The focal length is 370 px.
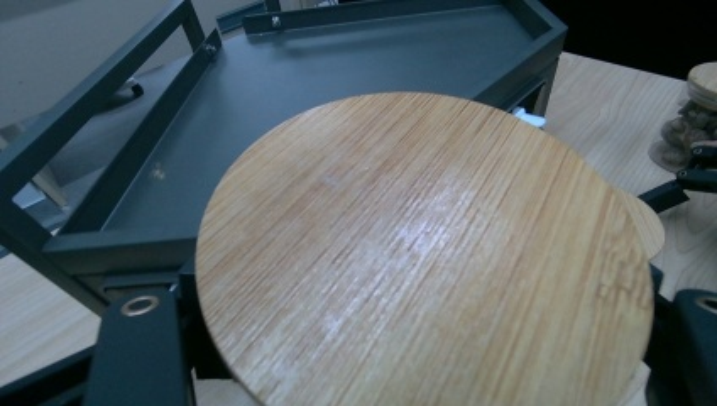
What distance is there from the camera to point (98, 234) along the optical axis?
167mm

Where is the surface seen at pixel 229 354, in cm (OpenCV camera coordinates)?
(-2.0, 2.4, 5.8)

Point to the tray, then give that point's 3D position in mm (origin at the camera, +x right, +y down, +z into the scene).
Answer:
(339,85), at (-14, -94, 294)

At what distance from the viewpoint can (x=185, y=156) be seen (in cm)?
25.0

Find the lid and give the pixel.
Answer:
[423, 246]

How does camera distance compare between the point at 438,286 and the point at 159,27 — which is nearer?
the point at 438,286

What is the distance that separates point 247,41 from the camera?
1.267 ft

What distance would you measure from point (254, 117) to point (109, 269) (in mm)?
146

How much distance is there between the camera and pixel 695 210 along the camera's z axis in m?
0.33

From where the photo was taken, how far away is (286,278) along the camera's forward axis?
6.6 centimetres

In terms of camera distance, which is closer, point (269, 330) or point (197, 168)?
point (269, 330)

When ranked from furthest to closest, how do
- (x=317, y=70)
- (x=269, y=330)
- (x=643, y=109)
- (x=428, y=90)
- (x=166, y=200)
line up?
(x=643, y=109)
(x=317, y=70)
(x=428, y=90)
(x=166, y=200)
(x=269, y=330)

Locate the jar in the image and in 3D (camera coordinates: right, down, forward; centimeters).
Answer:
[697,119], at (32.3, -7.9, 34.5)

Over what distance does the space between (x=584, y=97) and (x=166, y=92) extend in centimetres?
48.1

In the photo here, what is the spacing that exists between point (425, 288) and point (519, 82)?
237mm

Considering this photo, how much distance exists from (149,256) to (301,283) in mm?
129

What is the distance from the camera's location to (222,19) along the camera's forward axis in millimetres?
1484

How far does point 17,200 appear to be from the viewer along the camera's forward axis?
1314mm

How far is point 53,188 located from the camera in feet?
4.56

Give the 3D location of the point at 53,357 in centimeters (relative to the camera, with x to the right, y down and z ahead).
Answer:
(-23.2, 11.9, 27.8)
